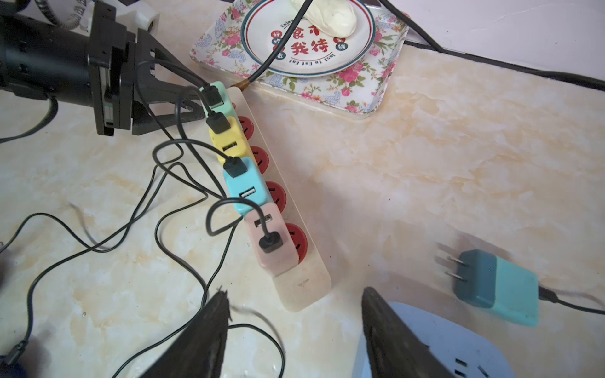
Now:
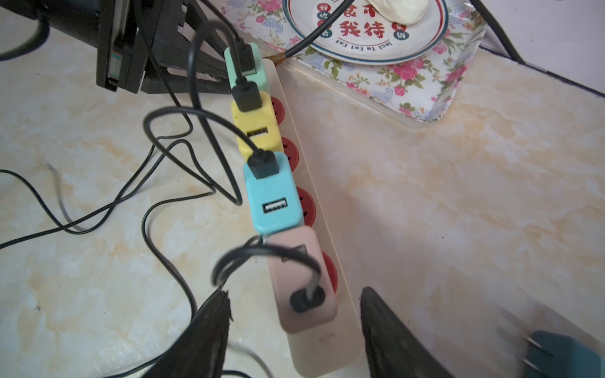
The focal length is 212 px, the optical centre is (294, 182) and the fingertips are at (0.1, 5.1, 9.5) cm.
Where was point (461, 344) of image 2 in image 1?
[409, 274]
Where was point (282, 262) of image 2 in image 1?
[255, 226]
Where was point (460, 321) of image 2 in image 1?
[407, 258]
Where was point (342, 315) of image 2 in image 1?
[312, 266]
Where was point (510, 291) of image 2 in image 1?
[442, 228]
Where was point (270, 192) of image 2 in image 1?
[243, 185]
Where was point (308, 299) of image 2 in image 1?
[267, 237]
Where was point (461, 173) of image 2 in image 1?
[400, 148]
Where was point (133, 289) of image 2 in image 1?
[156, 284]
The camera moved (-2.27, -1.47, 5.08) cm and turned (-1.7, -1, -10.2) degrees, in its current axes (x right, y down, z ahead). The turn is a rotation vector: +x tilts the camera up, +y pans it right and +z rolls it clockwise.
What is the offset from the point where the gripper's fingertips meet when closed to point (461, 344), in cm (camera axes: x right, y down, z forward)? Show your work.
Match in image 1: (409, 274)
Lens distortion: small
With the camera's turn undone = (409, 274) rotated by (1.7, 1, 10.2) degrees = (395, 286)
Disparity in x = 395 - 461 = -66 px
Pixels from centre = 395 - 294 = 101 px
Depth = (focal length * move right - pixels from centre * move ahead) / disparity = (212 * (-2.27) - 101 * 5.08) / (-66) = (-481.24 - 513.08) / (-66) = -994.32 / (-66) = 15.1 cm
Right of the camera: about 11.9 cm
Down from the camera: about 10.8 cm
Offset = (right, down, depth) - fingertips = (11.9, 10.8, 15.1) - (0.1, 5.1, 9.5) = (11.8, 5.7, 5.6) cm
Is that point where the fingertips would close? no
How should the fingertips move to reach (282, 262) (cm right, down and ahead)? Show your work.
Match in image 1: (255, 226)
Lens distortion: small
With the camera's turn undone = (255, 226) rotated by (1.7, 1, 10.2) degrees = (252, 212)
Disparity in y = 212 - 262 = -50 px
Pixels from centre = 212 - 182 = 30 px
Depth = (focal length * move down - pixels from centre * move ahead) / disparity = (212 * (-1.47) - 30 * 5.08) / (-50) = (-311.64 - 152.4) / (-50) = -464.04 / (-50) = 9.3 cm
Right of the camera: about -0.5 cm
Down from the camera: about 3.3 cm
Offset = (right, down, depth) - fingertips = (-0.5, 3.3, 9.3) - (0.1, 5.1, 9.5) = (-0.6, -1.8, -0.2) cm
Is that point where the fingertips would close? maybe
